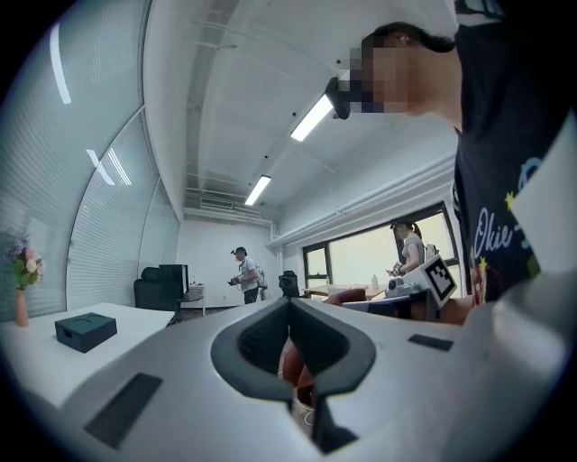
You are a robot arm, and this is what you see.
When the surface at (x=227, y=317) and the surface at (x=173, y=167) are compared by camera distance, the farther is the surface at (x=173, y=167).
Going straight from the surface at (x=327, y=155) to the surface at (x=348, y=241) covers 7 ft.
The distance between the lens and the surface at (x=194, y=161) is 9 ft.
